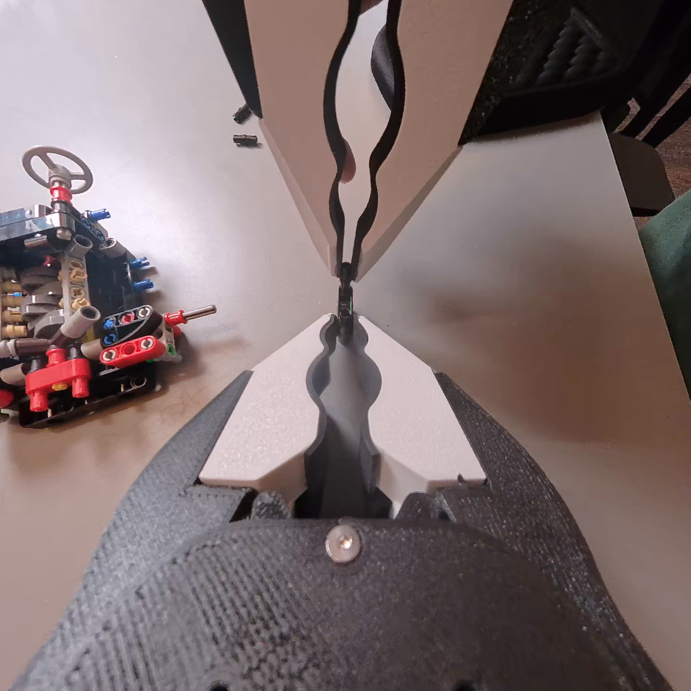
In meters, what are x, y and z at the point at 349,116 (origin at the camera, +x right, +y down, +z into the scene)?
(0.003, -0.172, 0.217)

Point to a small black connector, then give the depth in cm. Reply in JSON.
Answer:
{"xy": [344, 299], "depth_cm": 14.0}

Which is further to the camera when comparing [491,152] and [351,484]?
[491,152]

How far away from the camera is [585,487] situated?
5.43 inches

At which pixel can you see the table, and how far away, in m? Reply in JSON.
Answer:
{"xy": [523, 299], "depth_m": 0.170}

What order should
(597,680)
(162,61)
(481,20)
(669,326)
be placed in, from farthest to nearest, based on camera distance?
1. (162,61)
2. (669,326)
3. (481,20)
4. (597,680)

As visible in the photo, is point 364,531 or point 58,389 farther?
point 58,389

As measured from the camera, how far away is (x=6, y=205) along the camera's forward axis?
7.19 inches

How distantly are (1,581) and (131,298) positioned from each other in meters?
0.130

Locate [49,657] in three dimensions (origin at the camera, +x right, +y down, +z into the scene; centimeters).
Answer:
(-4.2, 4.4, 4.1)

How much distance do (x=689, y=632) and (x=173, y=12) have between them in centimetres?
52.1

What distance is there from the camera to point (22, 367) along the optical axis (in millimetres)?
124

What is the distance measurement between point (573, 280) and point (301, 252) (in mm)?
166

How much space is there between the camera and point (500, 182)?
0.654 ft

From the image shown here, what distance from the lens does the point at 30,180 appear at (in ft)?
0.621

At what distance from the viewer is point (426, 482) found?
2.52 inches

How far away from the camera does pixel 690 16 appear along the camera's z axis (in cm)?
45.0

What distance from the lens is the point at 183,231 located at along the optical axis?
0.591ft
